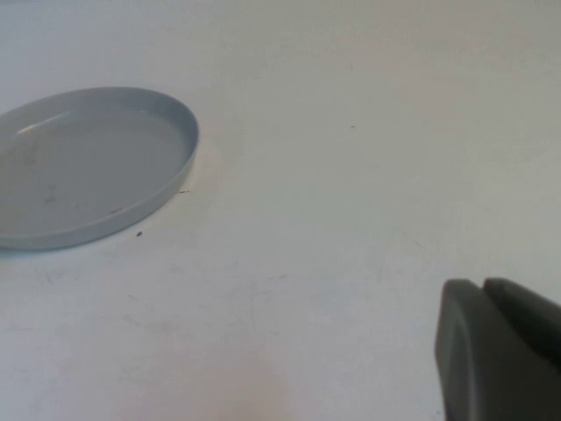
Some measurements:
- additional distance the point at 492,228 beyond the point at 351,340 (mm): 58
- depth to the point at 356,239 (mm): 335
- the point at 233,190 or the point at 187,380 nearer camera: point at 187,380
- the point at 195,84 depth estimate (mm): 522
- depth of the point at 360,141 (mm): 422
